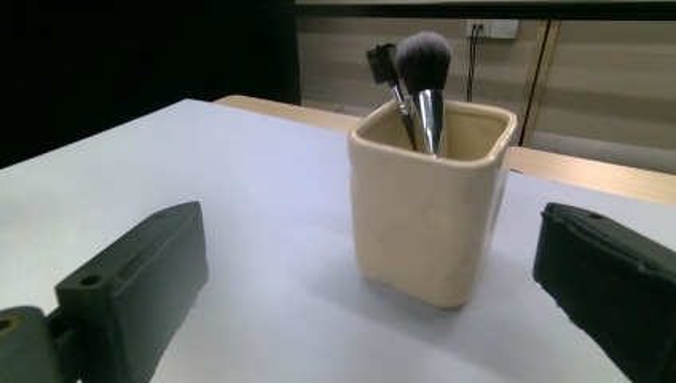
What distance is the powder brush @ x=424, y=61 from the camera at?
211 millimetres.
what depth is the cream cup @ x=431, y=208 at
178 millimetres.
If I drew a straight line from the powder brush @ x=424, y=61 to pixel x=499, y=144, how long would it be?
73 millimetres.
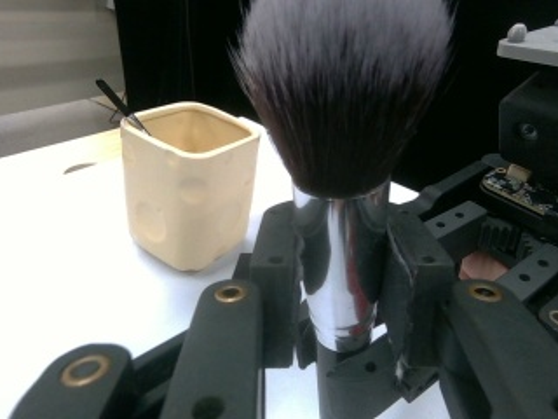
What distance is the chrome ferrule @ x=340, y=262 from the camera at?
78 millimetres.
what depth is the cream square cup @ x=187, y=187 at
258 millimetres.
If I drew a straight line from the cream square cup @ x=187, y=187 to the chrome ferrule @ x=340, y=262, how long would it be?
197 millimetres.
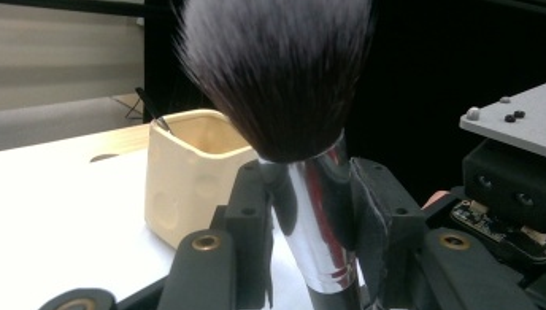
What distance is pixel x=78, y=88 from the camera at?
1495 millimetres.
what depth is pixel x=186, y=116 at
324 millimetres.
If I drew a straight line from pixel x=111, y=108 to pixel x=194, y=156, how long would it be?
1815 millimetres.
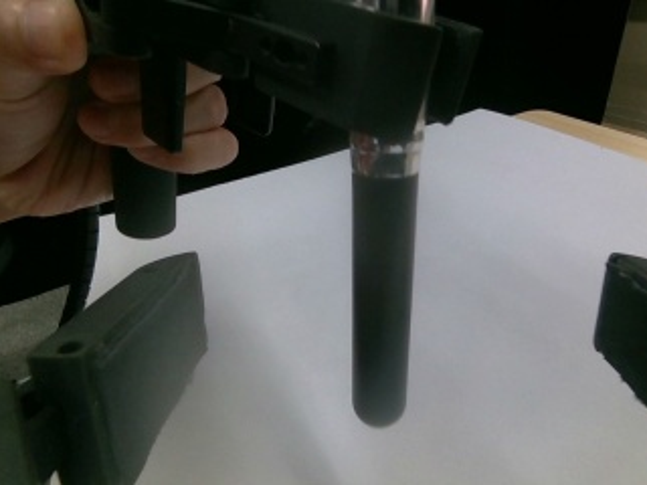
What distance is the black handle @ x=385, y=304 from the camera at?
114 millimetres.
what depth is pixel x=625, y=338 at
80 millimetres.
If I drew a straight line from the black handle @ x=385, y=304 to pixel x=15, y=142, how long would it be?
151 millimetres.
